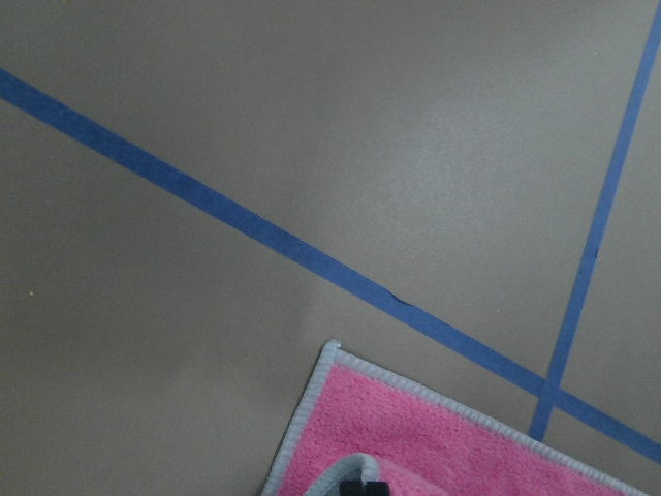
Relative to the camera, the spot at pixel (189, 179) sits at a depth of 20 cm.
Relative to the camera, the spot at pixel (277, 129) sits at a depth of 22 cm.
Relative to the camera, the spot at pixel (283, 391) sits at a depth of 21 cm.
Relative to the camera, the spot at pixel (516, 432) sits at a depth of 24 cm.
Relative to the camera, the spot at pixel (71, 474) sits at a depth of 18 cm.
Relative to the camera, the spot at pixel (439, 217) sits at a depth of 24 cm.
The estimated depth of the spot at pixel (43, 268) from the camera is 18 cm.
